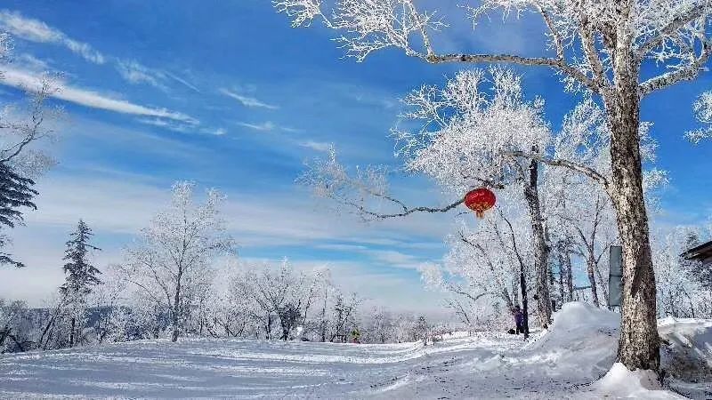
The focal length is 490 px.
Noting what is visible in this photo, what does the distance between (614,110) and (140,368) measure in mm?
12675

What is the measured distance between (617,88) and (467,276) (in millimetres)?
24001

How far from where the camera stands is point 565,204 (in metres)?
21.7

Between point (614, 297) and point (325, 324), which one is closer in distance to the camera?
point (614, 297)

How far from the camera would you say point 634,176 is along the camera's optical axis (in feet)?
23.3

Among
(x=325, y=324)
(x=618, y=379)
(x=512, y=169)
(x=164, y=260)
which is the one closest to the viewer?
(x=618, y=379)

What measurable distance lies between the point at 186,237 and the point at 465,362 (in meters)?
20.3

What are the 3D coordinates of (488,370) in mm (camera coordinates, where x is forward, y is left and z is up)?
(9234, -2496, -3219)

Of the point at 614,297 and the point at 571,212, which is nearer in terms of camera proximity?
the point at 614,297

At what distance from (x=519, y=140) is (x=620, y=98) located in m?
8.91

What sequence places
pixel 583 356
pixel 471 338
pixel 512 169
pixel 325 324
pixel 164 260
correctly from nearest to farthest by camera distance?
pixel 583 356 → pixel 512 169 → pixel 471 338 → pixel 164 260 → pixel 325 324

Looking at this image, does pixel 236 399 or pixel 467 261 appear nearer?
pixel 236 399

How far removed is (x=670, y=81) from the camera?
25.3 feet

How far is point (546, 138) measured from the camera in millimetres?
17547

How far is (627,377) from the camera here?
265 inches

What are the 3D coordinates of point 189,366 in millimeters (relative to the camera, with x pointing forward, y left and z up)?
(14320, 4888, -4888)

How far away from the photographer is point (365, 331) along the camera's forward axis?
7494 cm

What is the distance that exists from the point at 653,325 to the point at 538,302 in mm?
10033

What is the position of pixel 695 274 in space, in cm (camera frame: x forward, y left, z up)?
(4359, -3028, -663)

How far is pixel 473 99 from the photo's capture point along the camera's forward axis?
1638cm

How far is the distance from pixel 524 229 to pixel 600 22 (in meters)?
17.5

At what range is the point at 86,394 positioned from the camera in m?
9.64

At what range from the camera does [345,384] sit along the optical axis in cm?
1073
